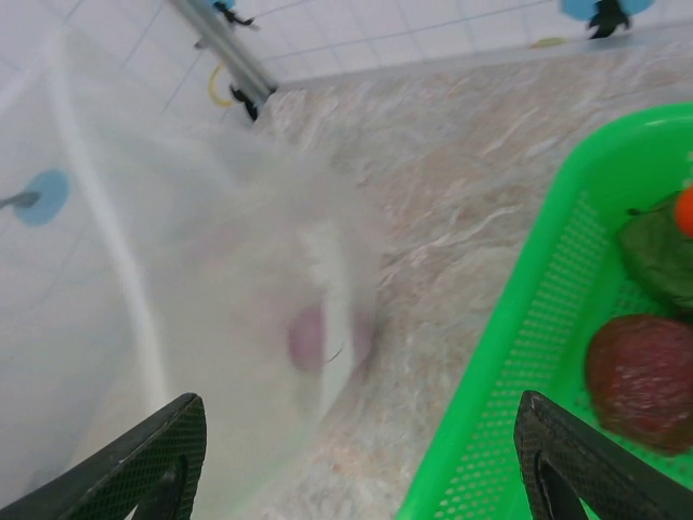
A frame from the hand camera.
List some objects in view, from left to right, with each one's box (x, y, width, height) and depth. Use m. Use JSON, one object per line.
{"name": "translucent plastic bag", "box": [0, 34, 381, 484], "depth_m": 0.509}
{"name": "pink round object", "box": [288, 304, 86, 68], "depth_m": 0.475}
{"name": "green plastic basket", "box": [397, 103, 296, 417], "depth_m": 0.299}
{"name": "dark red pomegranate", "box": [585, 314, 108, 141], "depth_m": 0.237}

